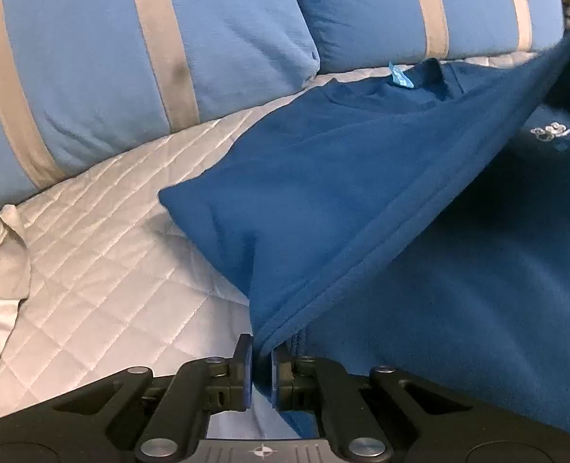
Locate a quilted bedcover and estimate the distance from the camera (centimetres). (114, 270), 27.2 centimeters
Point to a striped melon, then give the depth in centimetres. no striped melon in this image
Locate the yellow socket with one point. no yellow socket visible
